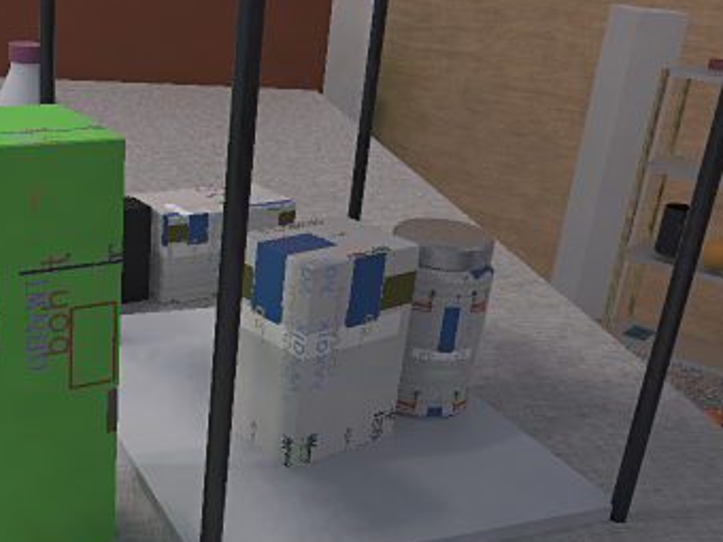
1. The spot at (126,441) and the box near (22,328): distance (centimeters)?
16.8 cm.
2. Judge whether the spot at (11,305) lies more than 61 cm away from the camera.
No.
3. Is the box near (22,328) nearer to the point the photo was taken from than the spot at (141,489)?
Yes.
4. Based on this photo, what's the distance between the spot at (473,472) and the spot at (141,489) (centimeters)?
18.7 cm.
